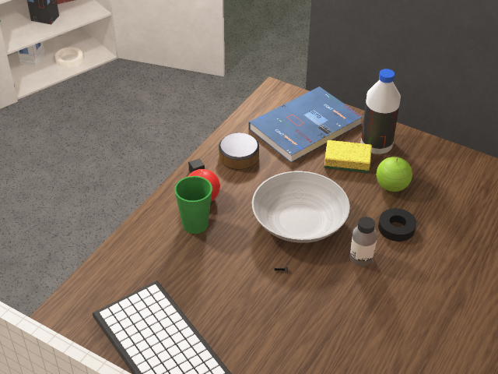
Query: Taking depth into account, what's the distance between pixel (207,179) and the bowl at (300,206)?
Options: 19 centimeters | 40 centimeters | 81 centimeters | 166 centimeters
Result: 19 centimeters
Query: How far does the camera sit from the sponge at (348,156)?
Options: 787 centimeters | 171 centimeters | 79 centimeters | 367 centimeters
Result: 171 centimeters
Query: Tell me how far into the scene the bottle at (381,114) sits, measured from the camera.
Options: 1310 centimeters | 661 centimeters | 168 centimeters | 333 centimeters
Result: 168 centimeters
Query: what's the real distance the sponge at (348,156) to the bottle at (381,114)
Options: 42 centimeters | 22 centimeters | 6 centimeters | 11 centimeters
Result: 11 centimeters
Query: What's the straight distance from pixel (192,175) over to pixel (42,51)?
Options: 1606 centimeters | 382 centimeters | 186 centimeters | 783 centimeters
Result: 186 centimeters
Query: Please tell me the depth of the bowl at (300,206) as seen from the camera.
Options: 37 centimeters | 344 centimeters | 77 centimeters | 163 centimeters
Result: 163 centimeters
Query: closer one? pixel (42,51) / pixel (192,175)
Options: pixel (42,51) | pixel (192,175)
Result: pixel (192,175)
